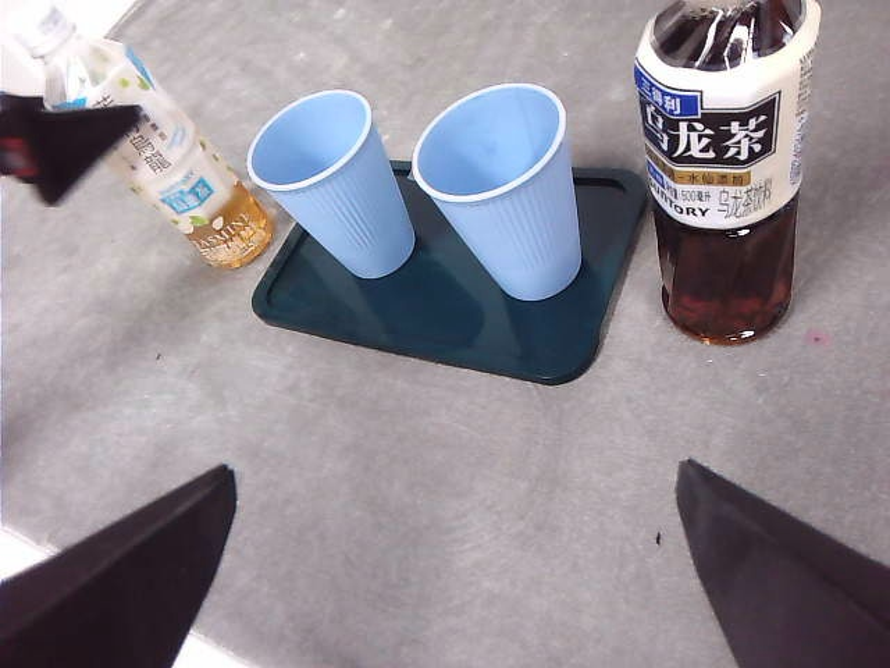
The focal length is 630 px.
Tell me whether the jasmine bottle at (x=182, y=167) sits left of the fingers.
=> yes
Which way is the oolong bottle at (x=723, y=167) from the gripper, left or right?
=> right
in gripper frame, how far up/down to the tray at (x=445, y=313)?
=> 2.6 in down
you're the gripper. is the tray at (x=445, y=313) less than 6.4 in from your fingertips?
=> no
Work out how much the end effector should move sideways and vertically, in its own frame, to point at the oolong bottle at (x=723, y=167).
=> 3.9 in to the right, then 1.7 in up
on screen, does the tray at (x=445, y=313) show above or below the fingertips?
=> above
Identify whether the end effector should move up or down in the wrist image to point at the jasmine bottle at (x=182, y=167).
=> up
